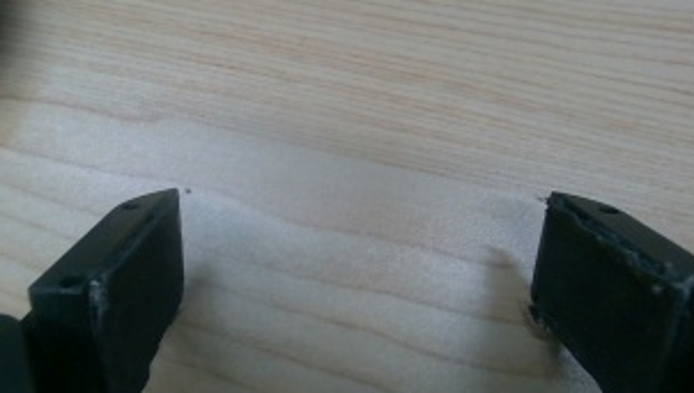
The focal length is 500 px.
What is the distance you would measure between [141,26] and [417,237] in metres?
0.094

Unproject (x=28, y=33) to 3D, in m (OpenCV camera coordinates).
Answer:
(-0.088, -0.045, 0.131)

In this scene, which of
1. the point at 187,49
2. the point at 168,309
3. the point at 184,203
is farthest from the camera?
the point at 187,49

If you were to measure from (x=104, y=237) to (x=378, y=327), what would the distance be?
0.180ft

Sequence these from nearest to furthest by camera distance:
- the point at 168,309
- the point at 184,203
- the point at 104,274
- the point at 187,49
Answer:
the point at 104,274 < the point at 168,309 < the point at 184,203 < the point at 187,49

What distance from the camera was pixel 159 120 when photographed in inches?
4.73

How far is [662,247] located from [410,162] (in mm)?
57

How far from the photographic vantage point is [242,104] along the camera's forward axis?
124 mm

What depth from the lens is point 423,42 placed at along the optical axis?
13.6 cm

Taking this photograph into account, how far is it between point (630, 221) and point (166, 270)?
0.245ft

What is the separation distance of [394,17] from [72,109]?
3.48 inches

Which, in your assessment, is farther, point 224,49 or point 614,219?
point 224,49

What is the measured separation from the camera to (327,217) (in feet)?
0.363

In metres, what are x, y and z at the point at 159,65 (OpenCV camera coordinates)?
(-0.049, -0.034, 0.128)

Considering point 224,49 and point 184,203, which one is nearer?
point 184,203

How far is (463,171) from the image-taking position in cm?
11.8

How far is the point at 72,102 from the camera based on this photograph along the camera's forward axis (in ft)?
0.398

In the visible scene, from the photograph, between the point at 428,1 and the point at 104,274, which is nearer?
the point at 104,274

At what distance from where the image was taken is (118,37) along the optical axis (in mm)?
132

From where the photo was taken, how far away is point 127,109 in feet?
0.398

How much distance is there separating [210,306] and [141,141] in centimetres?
4.5

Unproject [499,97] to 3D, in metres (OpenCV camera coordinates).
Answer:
(0.038, -0.025, 0.129)

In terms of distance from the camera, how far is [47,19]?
133mm
